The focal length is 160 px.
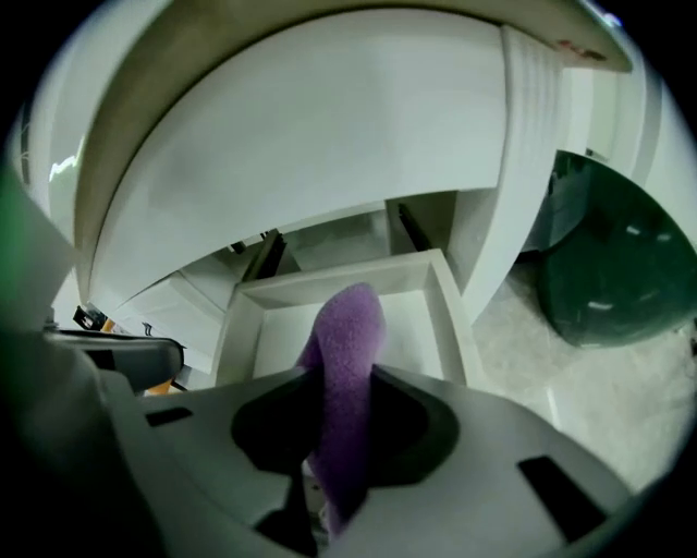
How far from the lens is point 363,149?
0.064 m

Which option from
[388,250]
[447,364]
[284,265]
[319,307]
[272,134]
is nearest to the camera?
[272,134]

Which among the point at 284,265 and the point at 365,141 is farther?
the point at 284,265

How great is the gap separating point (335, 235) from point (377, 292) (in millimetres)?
479

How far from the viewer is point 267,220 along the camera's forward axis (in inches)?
3.51

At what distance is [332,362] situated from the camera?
89 millimetres

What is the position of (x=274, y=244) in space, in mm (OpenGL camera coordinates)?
(-158, 75, -322)

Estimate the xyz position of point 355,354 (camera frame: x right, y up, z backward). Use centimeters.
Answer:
(0.3, -4.3, -9.1)

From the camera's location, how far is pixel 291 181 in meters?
0.073

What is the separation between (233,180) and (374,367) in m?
0.132

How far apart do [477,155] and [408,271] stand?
0.118 m

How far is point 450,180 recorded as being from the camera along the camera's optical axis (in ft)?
0.242

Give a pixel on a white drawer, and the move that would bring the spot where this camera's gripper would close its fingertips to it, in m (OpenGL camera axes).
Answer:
[449, 317], offset (0.087, 0.023, -0.015)

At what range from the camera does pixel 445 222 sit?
0.159 m

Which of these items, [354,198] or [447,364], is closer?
[354,198]

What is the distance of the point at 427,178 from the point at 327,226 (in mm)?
554

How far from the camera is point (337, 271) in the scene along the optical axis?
168mm

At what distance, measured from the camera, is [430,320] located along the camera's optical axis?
0.172 meters
